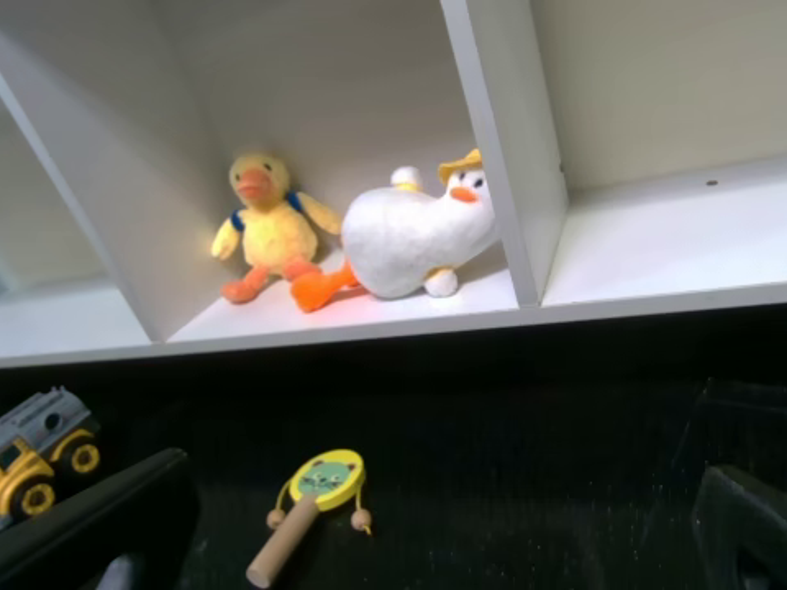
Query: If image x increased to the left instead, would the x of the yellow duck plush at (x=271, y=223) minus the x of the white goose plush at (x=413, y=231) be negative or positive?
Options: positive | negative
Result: positive
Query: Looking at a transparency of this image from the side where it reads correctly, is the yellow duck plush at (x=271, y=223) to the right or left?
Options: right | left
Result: left
